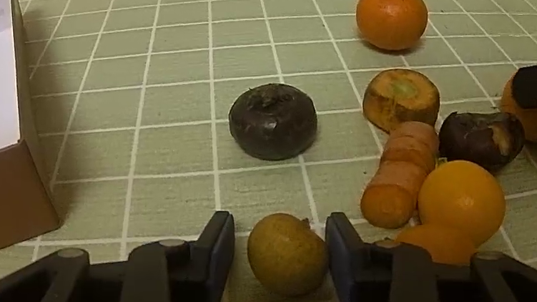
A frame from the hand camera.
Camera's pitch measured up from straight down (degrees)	46°
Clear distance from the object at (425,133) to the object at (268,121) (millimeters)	33 millimeters
